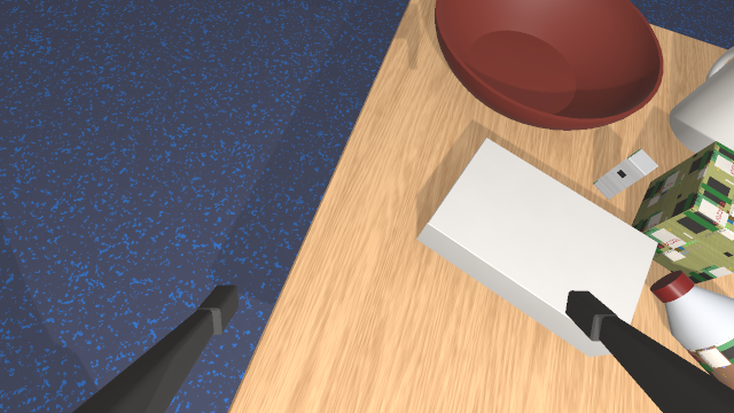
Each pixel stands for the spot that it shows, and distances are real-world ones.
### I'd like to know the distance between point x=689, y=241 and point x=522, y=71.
~9.9 in

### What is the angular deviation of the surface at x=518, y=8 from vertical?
~51 deg

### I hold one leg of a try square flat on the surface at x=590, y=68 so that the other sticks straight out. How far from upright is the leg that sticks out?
~37 deg

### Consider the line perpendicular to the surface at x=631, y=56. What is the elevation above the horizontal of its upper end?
~33 deg

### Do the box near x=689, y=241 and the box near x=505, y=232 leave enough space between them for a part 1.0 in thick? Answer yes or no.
no

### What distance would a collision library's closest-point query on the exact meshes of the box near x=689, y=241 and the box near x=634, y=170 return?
~0.9 in

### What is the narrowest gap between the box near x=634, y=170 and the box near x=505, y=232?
~1.9 in

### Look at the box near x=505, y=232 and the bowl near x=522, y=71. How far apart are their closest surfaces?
~1.2 in

